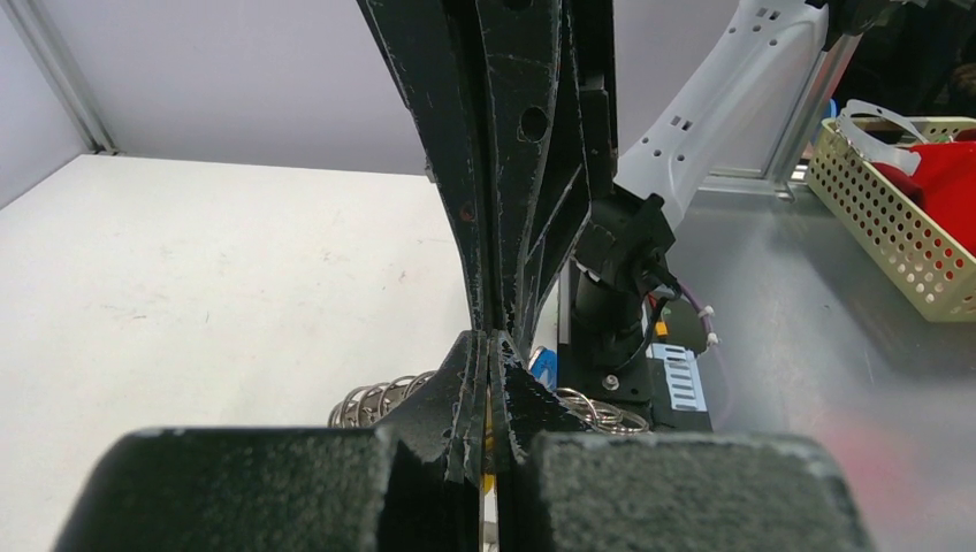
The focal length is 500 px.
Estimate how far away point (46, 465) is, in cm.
37.7
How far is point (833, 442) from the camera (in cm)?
40.3
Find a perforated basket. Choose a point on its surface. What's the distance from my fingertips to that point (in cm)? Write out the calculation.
Where the fingertips would meet: pixel (489, 341), depth ≈ 14.9 cm
Perforated basket: pixel (916, 253), depth ≈ 50.2 cm
Forward = object depth - fingertip depth = 50.2 - 14.9 = 35.3 cm
Right of the fingertips ≈ 43.1 cm
Down from the fingertips ≈ -4.5 cm
Straight-line distance = sqrt(forward^2 + right^2 + down^2) = sqrt(35.3^2 + 43.1^2 + (-4.5)^2) = 55.9 cm
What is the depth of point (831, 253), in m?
0.576
